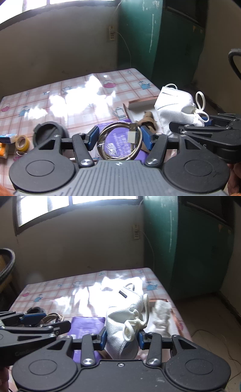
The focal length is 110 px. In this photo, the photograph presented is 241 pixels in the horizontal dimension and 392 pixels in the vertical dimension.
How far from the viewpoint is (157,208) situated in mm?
591

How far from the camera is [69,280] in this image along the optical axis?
1.898ft

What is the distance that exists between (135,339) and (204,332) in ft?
3.005

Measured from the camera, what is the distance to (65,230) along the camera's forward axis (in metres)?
0.823

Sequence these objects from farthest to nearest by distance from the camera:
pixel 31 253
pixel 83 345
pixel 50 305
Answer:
pixel 31 253 → pixel 50 305 → pixel 83 345

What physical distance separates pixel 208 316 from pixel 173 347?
3.537 ft

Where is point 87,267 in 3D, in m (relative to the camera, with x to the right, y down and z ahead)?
(-0.362, -0.377, 1.132)

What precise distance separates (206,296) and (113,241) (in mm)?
1177

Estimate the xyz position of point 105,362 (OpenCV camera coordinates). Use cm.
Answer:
(-0.9, 3.4, 5.7)

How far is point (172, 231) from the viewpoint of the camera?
538 mm

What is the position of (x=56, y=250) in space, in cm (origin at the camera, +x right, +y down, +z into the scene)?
(-66.2, -53.1, 92.5)

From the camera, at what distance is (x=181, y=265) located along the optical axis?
65.2 cm

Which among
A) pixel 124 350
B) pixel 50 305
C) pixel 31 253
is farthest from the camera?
pixel 31 253

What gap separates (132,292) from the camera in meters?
0.149

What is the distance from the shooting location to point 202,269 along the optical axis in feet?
2.264

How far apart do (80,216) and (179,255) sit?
924 millimetres

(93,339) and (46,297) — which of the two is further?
(46,297)

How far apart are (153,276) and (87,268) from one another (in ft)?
2.735

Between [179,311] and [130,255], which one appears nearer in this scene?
[179,311]

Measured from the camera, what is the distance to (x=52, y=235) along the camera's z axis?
0.808m

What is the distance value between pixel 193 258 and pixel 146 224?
1.822 ft

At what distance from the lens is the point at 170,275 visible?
718mm

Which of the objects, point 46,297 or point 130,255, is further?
point 130,255
